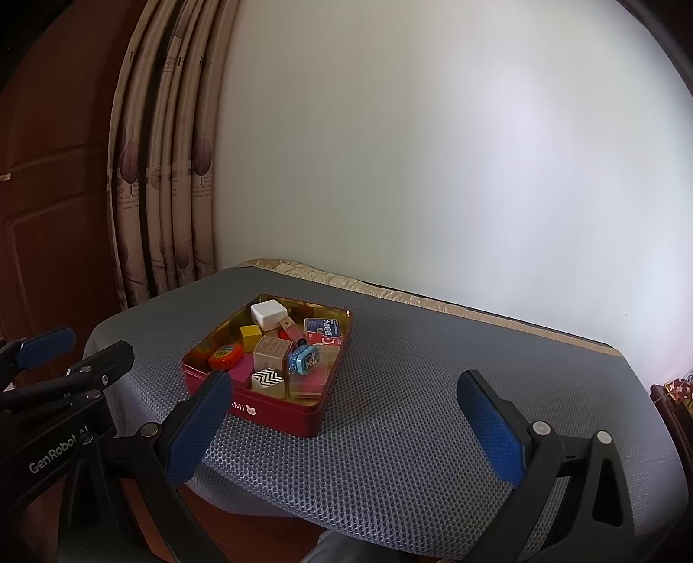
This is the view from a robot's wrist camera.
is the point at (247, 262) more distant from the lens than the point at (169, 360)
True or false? true
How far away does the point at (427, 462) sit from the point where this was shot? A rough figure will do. 24cm
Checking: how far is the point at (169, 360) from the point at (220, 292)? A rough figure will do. 27cm
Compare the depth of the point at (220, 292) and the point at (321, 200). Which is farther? the point at (321, 200)
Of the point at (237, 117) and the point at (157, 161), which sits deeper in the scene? the point at (237, 117)
